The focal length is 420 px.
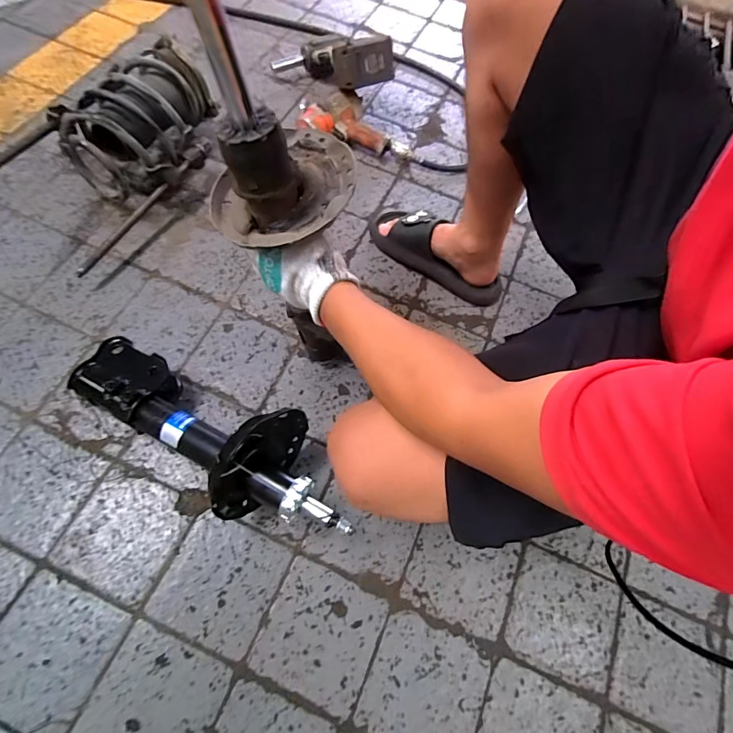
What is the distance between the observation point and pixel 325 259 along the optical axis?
46.4 cm

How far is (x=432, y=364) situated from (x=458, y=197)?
0.702 meters

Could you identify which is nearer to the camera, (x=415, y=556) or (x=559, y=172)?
(x=559, y=172)

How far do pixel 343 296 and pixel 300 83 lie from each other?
88.2 centimetres

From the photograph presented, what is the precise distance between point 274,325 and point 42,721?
0.608 metres

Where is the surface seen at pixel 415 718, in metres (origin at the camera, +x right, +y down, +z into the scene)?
(0.063, 0.459, 0.547)

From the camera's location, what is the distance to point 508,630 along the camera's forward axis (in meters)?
0.594

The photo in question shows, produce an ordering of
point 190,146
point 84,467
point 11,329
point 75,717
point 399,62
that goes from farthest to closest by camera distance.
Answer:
1. point 399,62
2. point 190,146
3. point 11,329
4. point 84,467
5. point 75,717

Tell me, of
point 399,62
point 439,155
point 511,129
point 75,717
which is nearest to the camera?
point 511,129

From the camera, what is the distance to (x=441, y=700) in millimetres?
559

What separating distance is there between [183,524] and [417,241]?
0.620 metres

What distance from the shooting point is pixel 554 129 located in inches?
17.75

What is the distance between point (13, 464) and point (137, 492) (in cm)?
19.5

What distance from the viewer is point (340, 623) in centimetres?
58.1

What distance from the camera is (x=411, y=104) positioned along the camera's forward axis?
3.401 ft

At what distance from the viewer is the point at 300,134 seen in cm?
49.2

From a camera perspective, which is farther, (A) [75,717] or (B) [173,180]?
(B) [173,180]

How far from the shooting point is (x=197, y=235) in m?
0.830

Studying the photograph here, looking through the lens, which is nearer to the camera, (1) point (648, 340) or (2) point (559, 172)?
(1) point (648, 340)

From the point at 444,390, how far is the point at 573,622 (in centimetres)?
50.7

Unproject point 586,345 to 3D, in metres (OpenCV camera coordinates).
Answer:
(0.216, -0.021, 0.413)

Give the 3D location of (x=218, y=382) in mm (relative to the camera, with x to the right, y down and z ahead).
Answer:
(-250, 27, 709)

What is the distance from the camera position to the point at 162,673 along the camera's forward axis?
54.0cm
